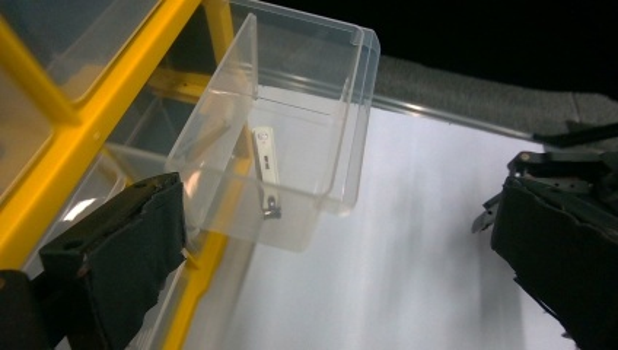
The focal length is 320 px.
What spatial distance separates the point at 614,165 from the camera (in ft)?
0.739

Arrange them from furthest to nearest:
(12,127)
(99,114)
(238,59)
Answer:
(238,59)
(99,114)
(12,127)

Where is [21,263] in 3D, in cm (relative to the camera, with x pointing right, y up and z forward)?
(-8.9, -2.7, 9.7)

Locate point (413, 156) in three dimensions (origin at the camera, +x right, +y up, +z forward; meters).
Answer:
(0.127, 0.023, 0.385)

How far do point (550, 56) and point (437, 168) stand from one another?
1.073 metres

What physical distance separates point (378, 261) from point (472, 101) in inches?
49.25

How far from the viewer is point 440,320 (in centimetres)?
29.1

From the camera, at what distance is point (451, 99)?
1.318 meters

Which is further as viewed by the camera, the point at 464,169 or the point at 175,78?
the point at 464,169

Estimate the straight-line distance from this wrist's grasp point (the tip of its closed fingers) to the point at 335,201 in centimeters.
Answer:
1.6

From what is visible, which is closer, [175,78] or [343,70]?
[343,70]

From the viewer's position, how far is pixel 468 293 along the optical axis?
305 millimetres

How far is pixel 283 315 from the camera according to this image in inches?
11.17

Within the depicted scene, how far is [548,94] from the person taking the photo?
55.00 inches

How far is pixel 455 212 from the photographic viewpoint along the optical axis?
1.149 ft

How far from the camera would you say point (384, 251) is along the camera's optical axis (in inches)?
12.67

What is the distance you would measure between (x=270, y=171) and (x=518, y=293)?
27.9 centimetres

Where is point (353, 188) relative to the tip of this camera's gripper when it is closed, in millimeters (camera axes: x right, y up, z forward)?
(9, 2, 21)

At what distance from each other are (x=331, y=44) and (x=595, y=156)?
211 millimetres

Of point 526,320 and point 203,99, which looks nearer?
point 203,99

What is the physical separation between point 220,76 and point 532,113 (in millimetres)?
1540

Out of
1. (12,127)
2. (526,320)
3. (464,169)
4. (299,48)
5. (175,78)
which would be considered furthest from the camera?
(464,169)

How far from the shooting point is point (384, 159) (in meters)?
0.381

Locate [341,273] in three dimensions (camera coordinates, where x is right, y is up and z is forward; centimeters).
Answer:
(3.2, -9.5, 30.7)

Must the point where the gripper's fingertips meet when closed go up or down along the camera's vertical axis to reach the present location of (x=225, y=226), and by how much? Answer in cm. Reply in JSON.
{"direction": "down", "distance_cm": 2.2}

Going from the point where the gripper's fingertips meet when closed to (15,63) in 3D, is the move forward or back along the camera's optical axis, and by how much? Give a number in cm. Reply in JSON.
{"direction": "back", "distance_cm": 2.3}

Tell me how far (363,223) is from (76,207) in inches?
10.49
